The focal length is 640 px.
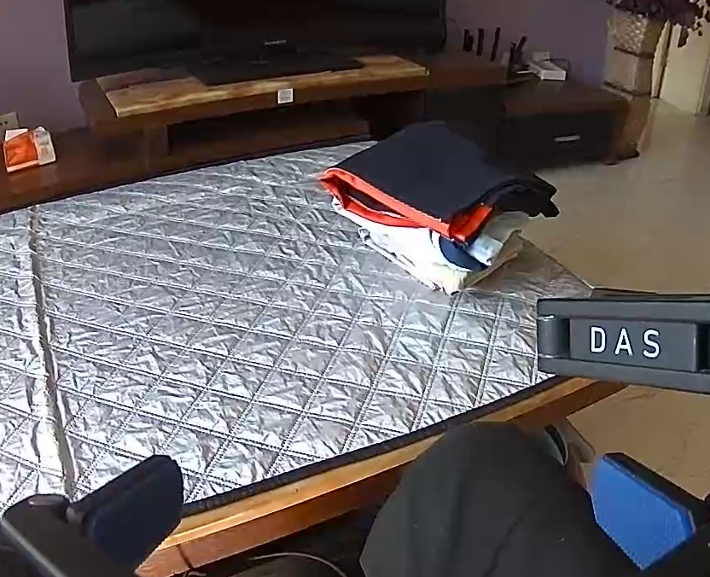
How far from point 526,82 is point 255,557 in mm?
1978

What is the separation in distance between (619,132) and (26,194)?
197.8cm

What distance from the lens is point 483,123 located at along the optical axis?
1.865 m

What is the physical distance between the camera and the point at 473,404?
596 mm

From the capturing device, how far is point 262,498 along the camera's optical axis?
0.503 m

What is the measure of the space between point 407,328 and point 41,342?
1.354ft

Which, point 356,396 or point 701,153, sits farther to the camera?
point 701,153

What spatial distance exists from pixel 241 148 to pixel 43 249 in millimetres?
757

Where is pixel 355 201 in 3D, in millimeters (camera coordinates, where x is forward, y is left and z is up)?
(745, 0, 103)

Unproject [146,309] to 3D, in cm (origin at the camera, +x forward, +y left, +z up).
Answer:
(71.3, 24.3, -2.3)

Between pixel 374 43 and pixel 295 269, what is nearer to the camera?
pixel 295 269

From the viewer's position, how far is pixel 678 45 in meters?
2.807

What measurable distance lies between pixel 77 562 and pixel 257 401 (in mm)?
523

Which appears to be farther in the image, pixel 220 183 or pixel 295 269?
pixel 220 183

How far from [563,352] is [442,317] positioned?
1.858 feet

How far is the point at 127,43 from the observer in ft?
4.596

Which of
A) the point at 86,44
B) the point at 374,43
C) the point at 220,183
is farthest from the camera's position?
the point at 374,43

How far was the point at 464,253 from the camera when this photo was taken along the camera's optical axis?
2.259 feet

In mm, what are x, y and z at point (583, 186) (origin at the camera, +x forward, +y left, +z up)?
(2069, -780, 355)

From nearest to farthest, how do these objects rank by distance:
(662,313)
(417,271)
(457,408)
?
(662,313), (457,408), (417,271)

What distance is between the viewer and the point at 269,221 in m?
0.902

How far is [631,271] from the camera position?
1.607 metres

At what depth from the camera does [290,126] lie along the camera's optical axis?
1.624 meters
